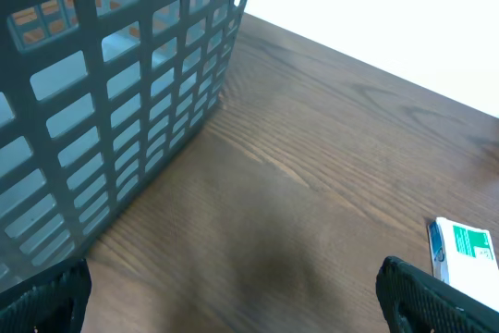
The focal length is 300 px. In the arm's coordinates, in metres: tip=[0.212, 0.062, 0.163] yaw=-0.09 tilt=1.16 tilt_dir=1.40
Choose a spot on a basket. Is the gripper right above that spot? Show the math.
Basket: at (78, 83)
Where the gripper would land: below the picture
Offset right in the picture ≈ -0.069 m
Offset up in the picture ≈ 0.077 m
Picture right, in the arm's axes = (cos(yaw), sin(yaw)) = (cos(-0.09), sin(-0.09)) = (0.996, -0.090)
Picture up, in the arm's axes = (-sin(yaw), cos(yaw)) = (0.090, 0.996)
Move = offset right × picture right + offset up × picture up = -0.069 × (0.996, -0.090) + 0.077 × (0.090, 0.996) = (-0.062, 0.083) m
New position = tip + move = (0.212, 0.062) + (-0.062, 0.083) = (0.150, 0.145) m
Distance to move = √((-0.062)² + 0.083²) = 0.104 m
Lined up (within 0.02 m)? 0.104 ≥ 0.02, so no
